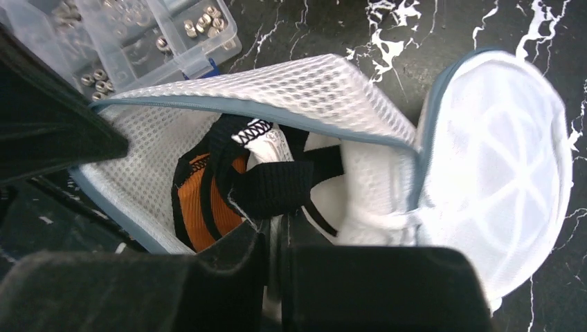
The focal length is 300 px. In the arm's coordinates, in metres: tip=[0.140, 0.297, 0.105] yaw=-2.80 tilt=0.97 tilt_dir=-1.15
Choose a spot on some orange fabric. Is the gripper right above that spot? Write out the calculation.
Orange fabric: pixel (227, 219)
Going straight down, the gripper lands at: (296, 201)
Error right in the picture ≈ -0.027 m
Error up in the picture ≈ -0.007 m
Picture right, in the arm's axes = (cos(yaw), sin(yaw)) = (cos(-2.80), sin(-2.80)) = (-0.942, -0.335)
Picture up, in the arm's axes = (-sin(yaw), cos(yaw)) = (0.335, -0.942)
Move = error right * picture right + error up * picture up = -0.027 * (-0.942, -0.335) + (-0.007) * (0.335, -0.942) = (0.023, 0.016) m
Goal = tip + move = (0.140, 0.297) + (0.023, 0.016) = (0.163, 0.313) m
Length of the move = sqrt(0.023^2 + 0.016^2) = 0.028 m
Lined up (within 0.02 m)? 0.028 >= 0.02, so no
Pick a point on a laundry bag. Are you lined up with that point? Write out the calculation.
Laundry bag: pixel (455, 183)
Going straight down, the gripper lands at: (296, 201)
Error right in the picture ≈ 0.099 m
Error up in the picture ≈ 0.010 m
Picture right, in the arm's axes = (cos(yaw), sin(yaw)) = (cos(-2.80), sin(-2.80)) = (-0.942, -0.335)
Picture up, in the arm's axes = (-sin(yaw), cos(yaw)) = (0.335, -0.942)
Move = error right * picture right + error up * picture up = 0.099 * (-0.942, -0.335) + 0.010 * (0.335, -0.942) = (-0.090, -0.043) m
Goal = tip + move = (0.140, 0.297) + (-0.090, -0.043) = (0.050, 0.254) m
Length of the move = sqrt((-0.090)^2 + (-0.043)^2) = 0.100 m
Lined up (within 0.02 m)? 0.100 >= 0.02, so no
